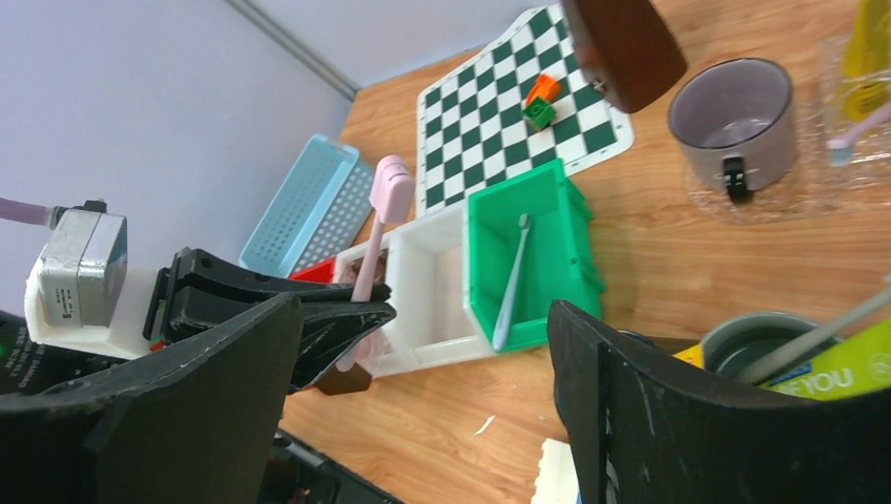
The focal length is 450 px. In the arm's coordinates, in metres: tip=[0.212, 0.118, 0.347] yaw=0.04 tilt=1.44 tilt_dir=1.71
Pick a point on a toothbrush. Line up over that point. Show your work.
Toothbrush: pixel (505, 314)
Going straight down, the gripper lands at: (685, 429)
Offset right in the picture ≈ -0.132 m
Offset up in the picture ≈ 0.121 m
Picture right, in the arm's axes = (cos(yaw), sin(yaw)) = (cos(0.04), sin(0.04)) = (0.999, 0.040)
Picture up, in the arm's axes = (-sin(yaw), cos(yaw)) = (-0.040, 0.999)
Move = offset right · picture right + offset up · picture up = -0.132 · (0.999, 0.040) + 0.121 · (-0.040, 0.999) = (-0.137, 0.116) m
New position = tip + move = (0.212, 0.118) + (-0.137, 0.116) = (0.075, 0.234) m
Length of the move = √((-0.137)² + 0.116²) = 0.180 m
Lined up to begin with (within 0.02 m)? 0.180 ≥ 0.02, so no
